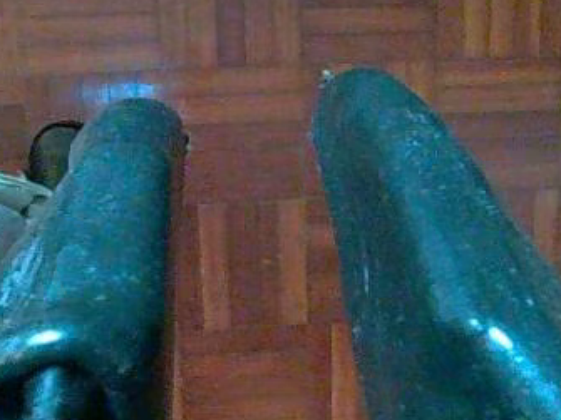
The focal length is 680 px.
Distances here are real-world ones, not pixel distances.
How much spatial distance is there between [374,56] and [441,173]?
61.5 centimetres

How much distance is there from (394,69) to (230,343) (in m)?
0.324

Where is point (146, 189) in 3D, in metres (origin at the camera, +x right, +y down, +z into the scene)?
(-0.013, -0.002, 0.067)

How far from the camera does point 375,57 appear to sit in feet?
2.169

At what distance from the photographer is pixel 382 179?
0.231ft

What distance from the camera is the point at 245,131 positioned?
65.8 centimetres

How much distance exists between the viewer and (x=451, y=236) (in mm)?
62

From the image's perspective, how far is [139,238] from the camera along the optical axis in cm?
6.2

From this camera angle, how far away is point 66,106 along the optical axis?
2.078 feet

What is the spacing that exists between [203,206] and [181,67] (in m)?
0.137

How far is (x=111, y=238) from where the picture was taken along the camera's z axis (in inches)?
2.39

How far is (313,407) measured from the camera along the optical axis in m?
0.729

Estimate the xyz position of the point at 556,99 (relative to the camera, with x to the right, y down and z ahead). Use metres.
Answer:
(0.280, -0.113, 0.698)

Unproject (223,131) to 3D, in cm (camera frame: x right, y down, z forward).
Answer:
(-5.6, -7.7, 65.5)

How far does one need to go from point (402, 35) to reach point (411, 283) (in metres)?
0.633

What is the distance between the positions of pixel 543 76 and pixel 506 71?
39mm

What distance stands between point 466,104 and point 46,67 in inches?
16.27

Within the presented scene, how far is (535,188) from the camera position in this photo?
71.6 cm
